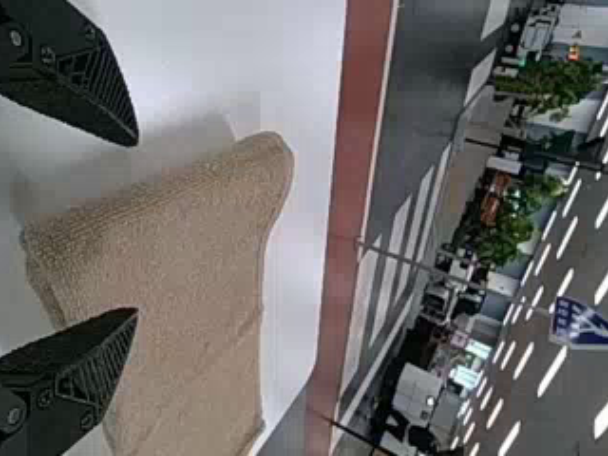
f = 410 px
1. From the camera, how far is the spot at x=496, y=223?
1066.9 centimetres
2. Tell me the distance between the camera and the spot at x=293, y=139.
39.6 centimetres
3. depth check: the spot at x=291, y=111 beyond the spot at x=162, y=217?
yes
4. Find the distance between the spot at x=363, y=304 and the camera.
466.0 centimetres
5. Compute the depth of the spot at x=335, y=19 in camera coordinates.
38.8 centimetres
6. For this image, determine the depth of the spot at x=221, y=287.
36.0 centimetres
